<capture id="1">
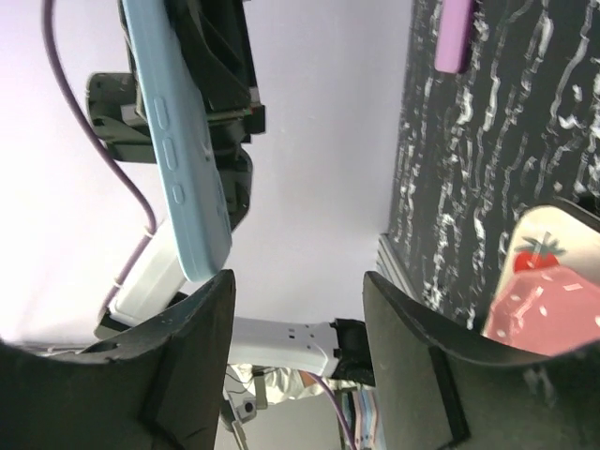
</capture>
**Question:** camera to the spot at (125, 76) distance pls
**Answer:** 28.4 cm.

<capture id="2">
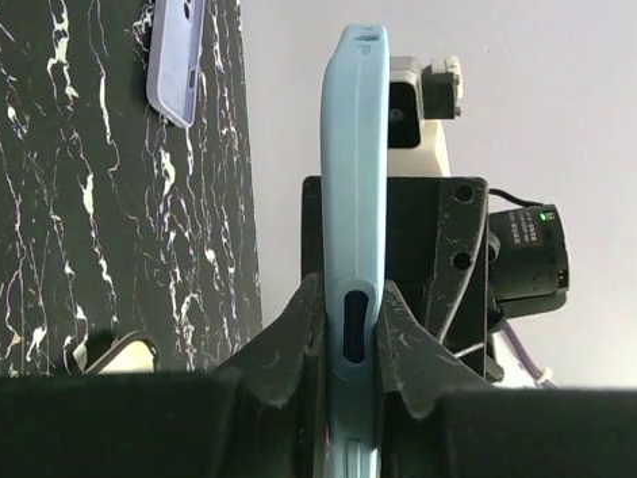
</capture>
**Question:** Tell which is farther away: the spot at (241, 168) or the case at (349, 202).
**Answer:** The spot at (241, 168).

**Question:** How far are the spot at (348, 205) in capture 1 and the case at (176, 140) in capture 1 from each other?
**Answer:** 67.0 cm.

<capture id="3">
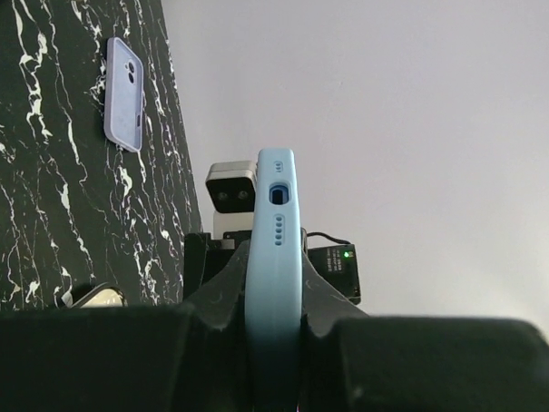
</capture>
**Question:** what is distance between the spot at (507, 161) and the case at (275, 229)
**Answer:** 82.2 cm.

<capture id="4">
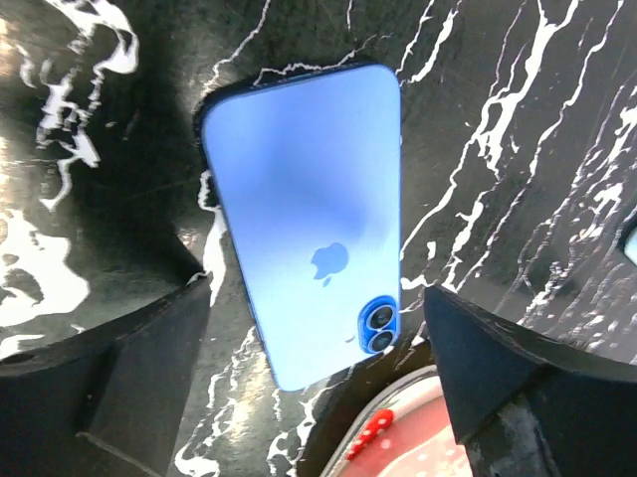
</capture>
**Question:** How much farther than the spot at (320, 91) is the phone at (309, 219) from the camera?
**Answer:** 2.2 cm.

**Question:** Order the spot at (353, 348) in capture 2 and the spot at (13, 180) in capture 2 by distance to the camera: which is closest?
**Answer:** The spot at (353, 348) in capture 2.

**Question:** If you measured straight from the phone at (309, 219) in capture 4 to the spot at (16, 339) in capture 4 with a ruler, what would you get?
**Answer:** 10.9 cm.

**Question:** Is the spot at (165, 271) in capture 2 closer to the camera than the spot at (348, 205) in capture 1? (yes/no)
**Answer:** Yes.

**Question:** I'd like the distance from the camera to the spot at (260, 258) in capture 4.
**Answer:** 14.8 cm.

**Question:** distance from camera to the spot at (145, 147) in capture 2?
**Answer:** 45.3 cm.

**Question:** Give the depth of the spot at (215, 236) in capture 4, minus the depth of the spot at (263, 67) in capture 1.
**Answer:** -50.5 cm.

